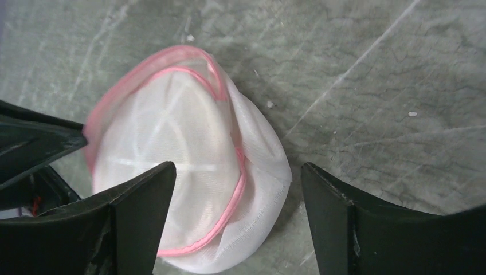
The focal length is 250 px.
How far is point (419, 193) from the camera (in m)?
0.15
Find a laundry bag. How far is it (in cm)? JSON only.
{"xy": [174, 114], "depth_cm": 18.3}
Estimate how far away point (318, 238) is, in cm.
11.5
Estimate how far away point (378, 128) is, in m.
0.16
